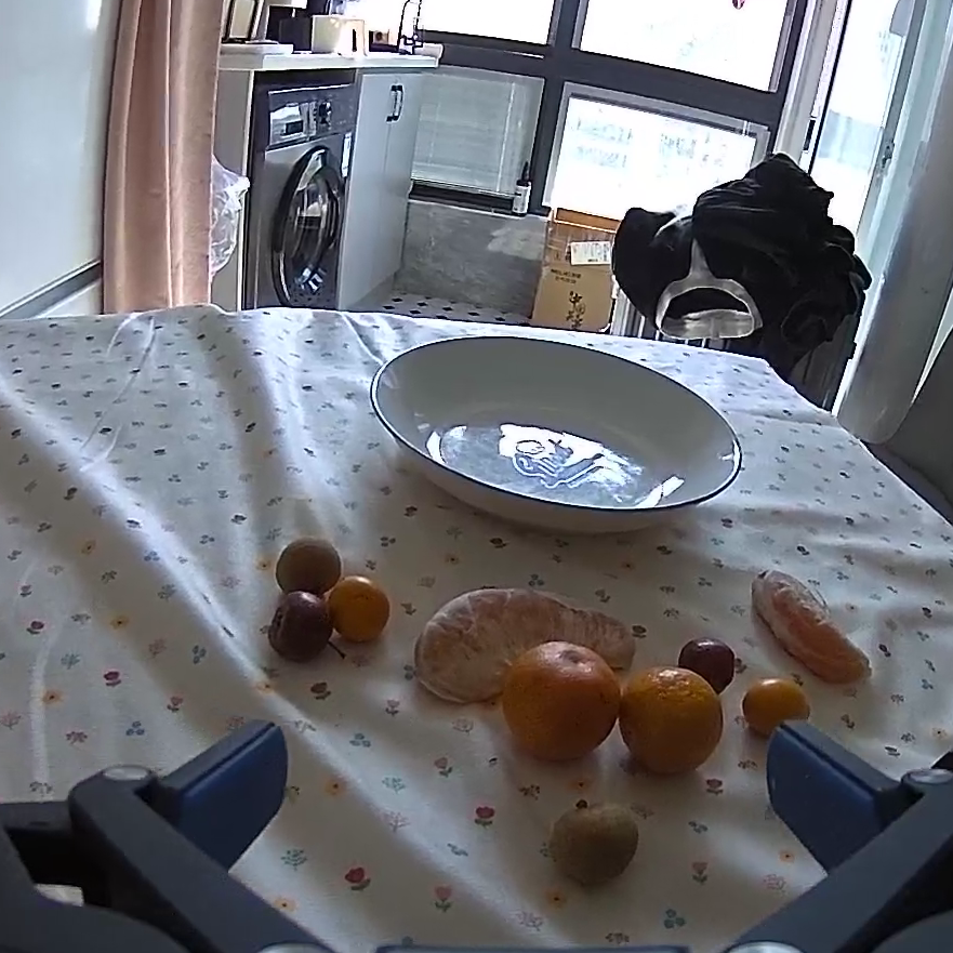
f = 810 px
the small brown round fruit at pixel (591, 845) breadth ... 0.03 metres
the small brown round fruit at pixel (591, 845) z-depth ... 0.24 metres
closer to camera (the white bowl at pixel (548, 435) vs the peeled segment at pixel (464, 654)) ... The peeled segment
